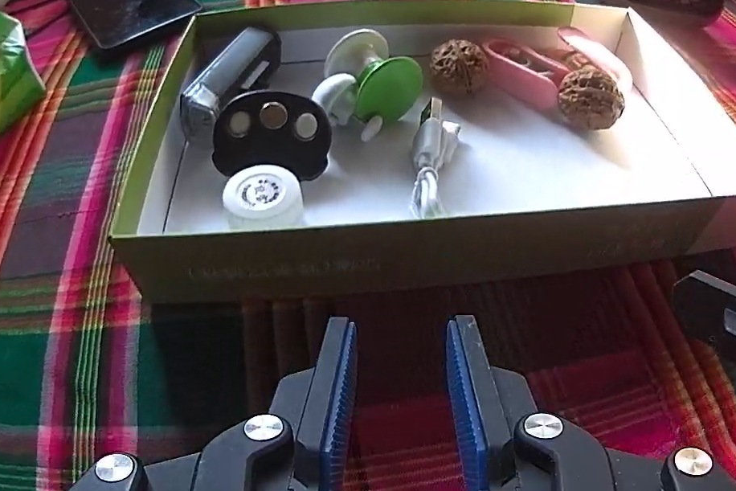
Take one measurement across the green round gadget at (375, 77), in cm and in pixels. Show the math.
Real size ~ 4.3 cm
Edges: (342, 39), (406, 112)
Apparent size = sqrt((406 - 342)**2 + (112 - 39)**2) = 97 px
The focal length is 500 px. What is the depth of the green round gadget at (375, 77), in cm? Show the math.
Depth = focal length * real size / apparent size = 500 * 4.3 / 97 = 22.2 cm
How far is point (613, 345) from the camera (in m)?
0.15
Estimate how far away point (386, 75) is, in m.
0.20
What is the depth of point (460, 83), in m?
0.22
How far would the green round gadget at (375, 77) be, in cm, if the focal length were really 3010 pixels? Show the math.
Depth = focal length * real size / apparent size = 3010 * 4.3 / 97 = 133.4 cm
